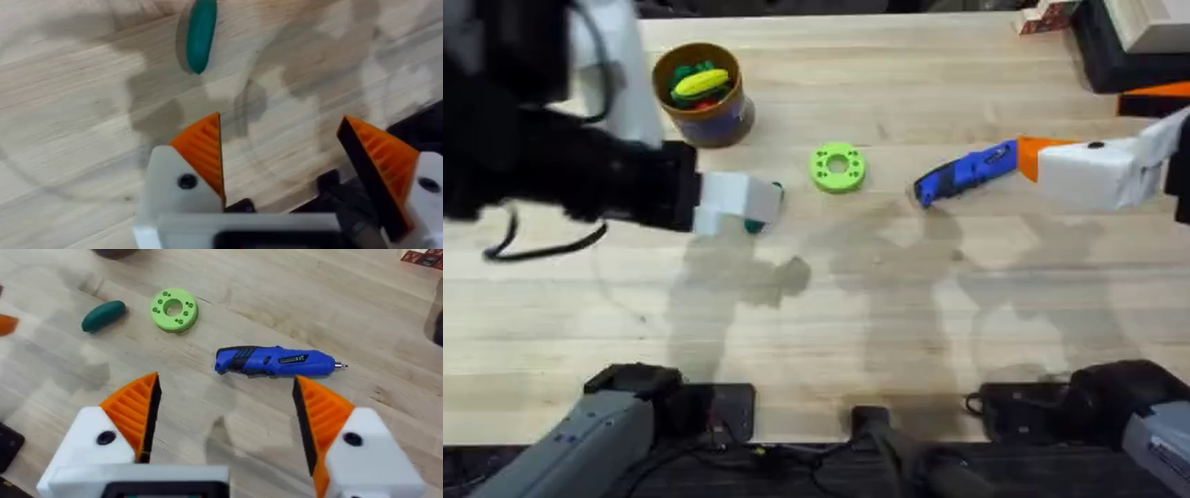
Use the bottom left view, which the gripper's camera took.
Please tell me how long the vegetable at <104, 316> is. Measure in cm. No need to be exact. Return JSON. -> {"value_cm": 9}
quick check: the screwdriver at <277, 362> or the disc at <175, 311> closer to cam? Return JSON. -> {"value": "screwdriver"}
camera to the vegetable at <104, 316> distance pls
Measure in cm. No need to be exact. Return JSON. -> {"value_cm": 48}
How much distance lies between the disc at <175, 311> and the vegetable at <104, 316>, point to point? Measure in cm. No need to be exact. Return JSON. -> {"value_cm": 13}
